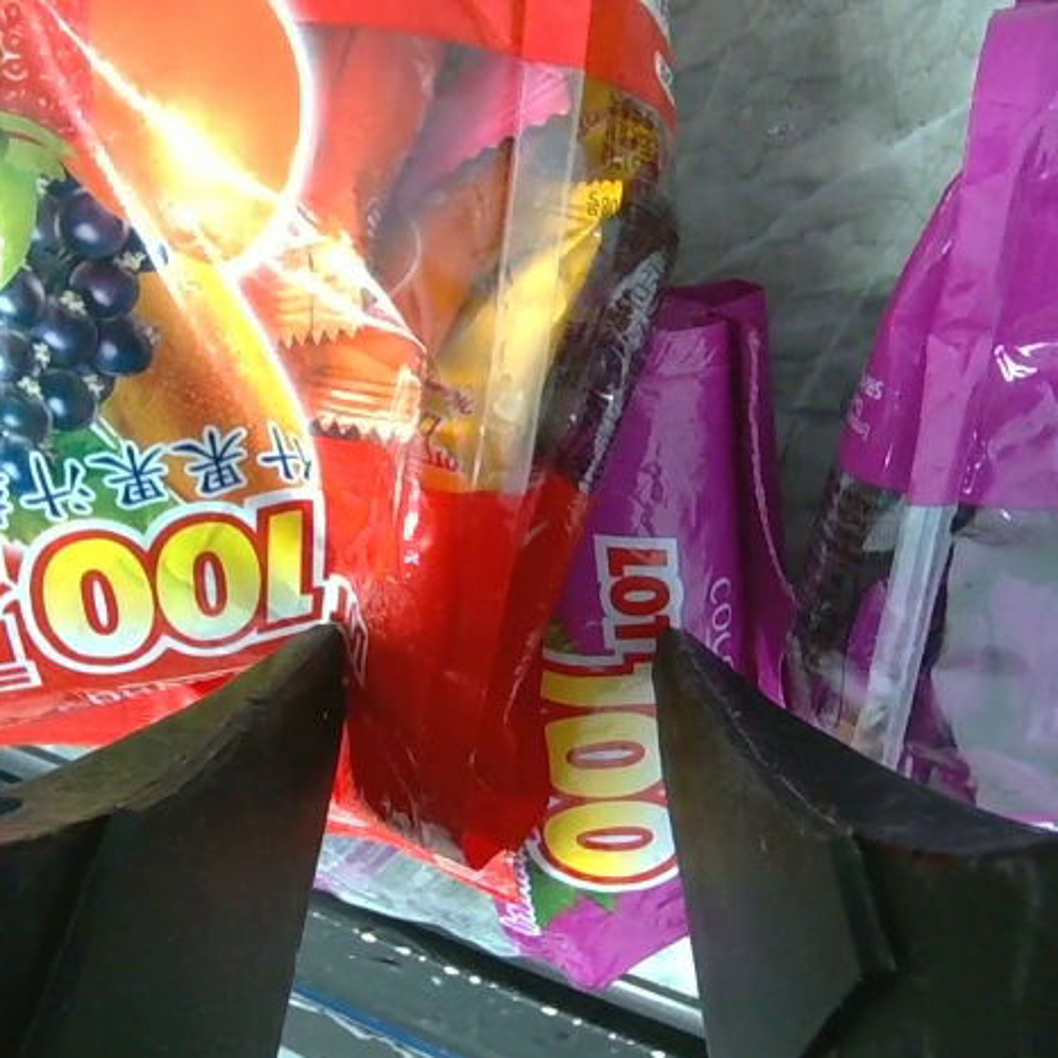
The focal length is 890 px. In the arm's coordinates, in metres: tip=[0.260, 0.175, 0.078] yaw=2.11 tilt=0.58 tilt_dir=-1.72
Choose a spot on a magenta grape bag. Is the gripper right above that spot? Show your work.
Magenta grape bag: at (1020, 625)
Where the gripper would land: (498, 650)
Gap right in the image ~ 0.075 m
Gap up in the image ~ 0.019 m
Image right, in the arm's axes = (cos(yaw), sin(yaw)) = (cos(2.11), sin(2.11)) = (-0.513, 0.858)
Image up, in the arm's axes = (-sin(yaw), cos(yaw)) = (-0.858, -0.513)
Move = gap right * image right + gap up * image up = 0.075 * (-0.513, 0.858) + 0.019 * (-0.858, -0.513) = (-0.055, 0.055) m
Target = tip + move = (0.260, 0.175) + (-0.055, 0.055) = (0.205, 0.230) m
Distance to move = sqrt((-0.055)**2 + 0.055**2) = 0.078 m
Lined up (within 0.02 m)? 0.078 >= 0.02, so no
